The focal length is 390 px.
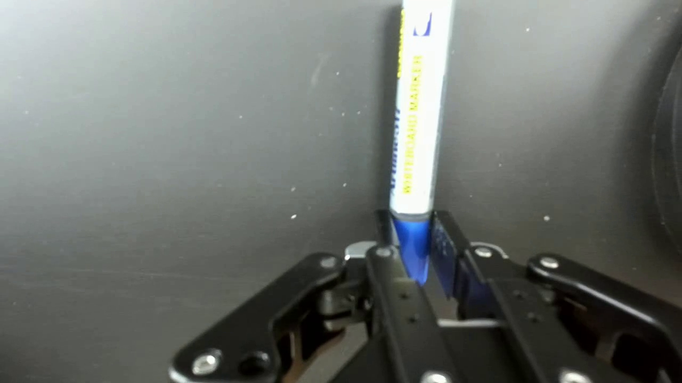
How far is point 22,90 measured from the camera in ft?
0.548

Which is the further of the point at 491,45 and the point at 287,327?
the point at 491,45

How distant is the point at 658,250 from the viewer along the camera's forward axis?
0.194 m

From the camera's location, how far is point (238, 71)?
167mm

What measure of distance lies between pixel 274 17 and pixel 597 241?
18.3 cm

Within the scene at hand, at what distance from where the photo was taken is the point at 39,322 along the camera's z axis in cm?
19.5

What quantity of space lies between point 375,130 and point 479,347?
0.355ft

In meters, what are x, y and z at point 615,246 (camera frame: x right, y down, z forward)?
(0.134, 0.026, 0.192)

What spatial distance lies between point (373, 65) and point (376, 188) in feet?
0.179

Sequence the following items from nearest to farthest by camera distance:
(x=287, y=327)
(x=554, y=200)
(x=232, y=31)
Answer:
(x=287, y=327)
(x=232, y=31)
(x=554, y=200)

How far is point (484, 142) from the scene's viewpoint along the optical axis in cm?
17.8

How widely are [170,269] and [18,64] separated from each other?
109 mm

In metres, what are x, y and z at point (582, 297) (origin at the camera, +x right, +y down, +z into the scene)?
(0.066, 0.029, 0.108)

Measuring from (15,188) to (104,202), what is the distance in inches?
1.54

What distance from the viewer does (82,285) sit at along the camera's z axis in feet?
0.627

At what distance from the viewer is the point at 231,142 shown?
0.574ft

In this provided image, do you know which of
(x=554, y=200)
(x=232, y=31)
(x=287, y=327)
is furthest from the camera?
(x=554, y=200)

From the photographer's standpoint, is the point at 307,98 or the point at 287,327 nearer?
the point at 287,327

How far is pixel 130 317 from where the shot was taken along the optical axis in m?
0.196

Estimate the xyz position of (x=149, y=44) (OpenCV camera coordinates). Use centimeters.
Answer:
(-8.1, -6.2, 16.4)

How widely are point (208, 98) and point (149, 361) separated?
0.139m

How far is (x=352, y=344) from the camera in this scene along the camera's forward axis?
0.666ft

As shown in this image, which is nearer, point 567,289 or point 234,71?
point 567,289
